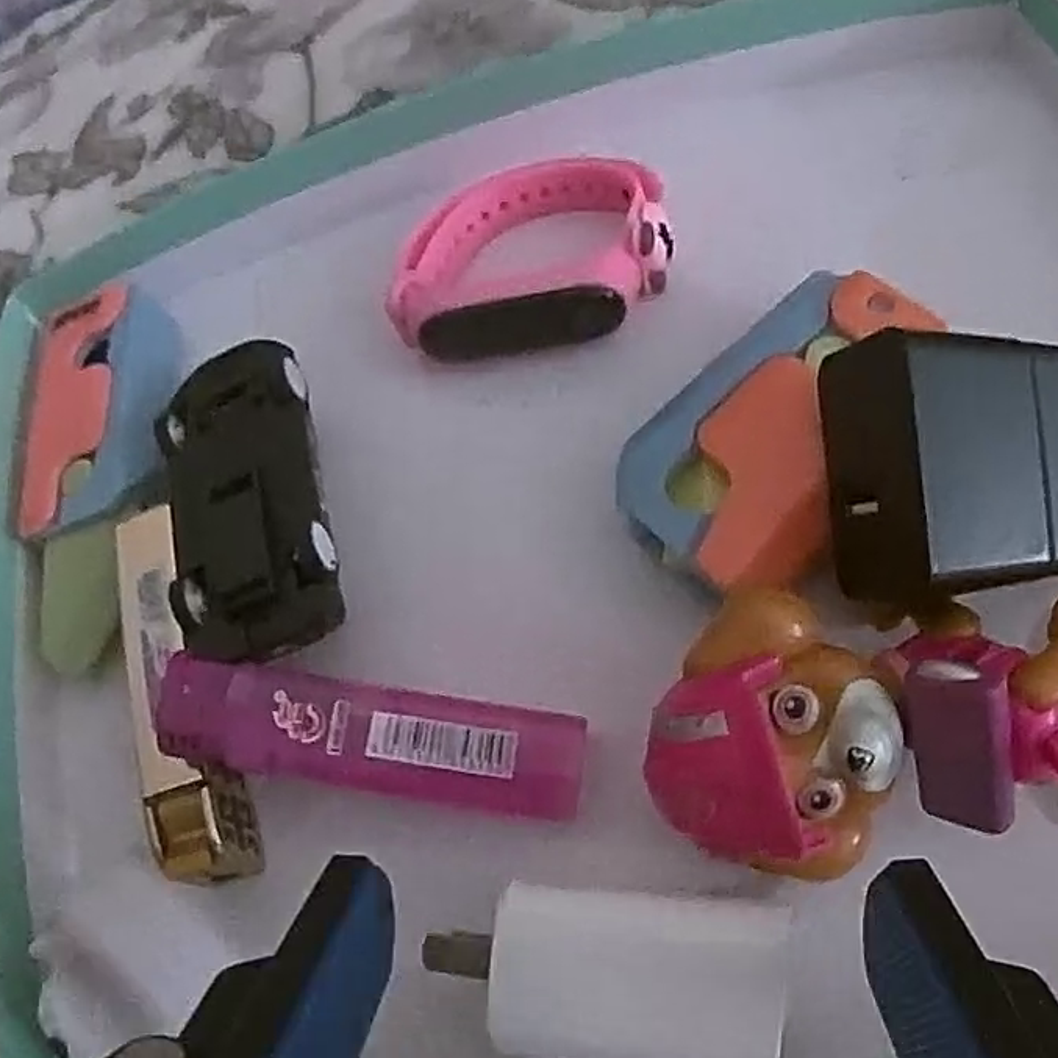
**In standard pixel coordinates, does the pink puppy toy have a larger x-coordinate than the magenta tube?**
Yes

**If someone meant to list the black toy car and the pink puppy toy from left to right but mistakenly went right to left, which would they name first, the pink puppy toy or the black toy car?**
The pink puppy toy

**In a horizontally flipped copy of this photo, which side would the pink watch be on compared with the magenta tube, left or right?**
Left

**Suppose the pink watch were placed in the white charger at pixel x=643, y=985's spot. Would it appear smaller in the camera image than it does now?**
No

**If a finger tracing straight across the picture must touch the white charger at pixel x=643, y=985 before the black toy car, does it start from the left or right?**
Right

**Viewing this photo on a small screen that starts at the top and scrolls down, which of the white charger at pixel x=643, y=985 or the pink puppy toy comes into view last?**
The white charger

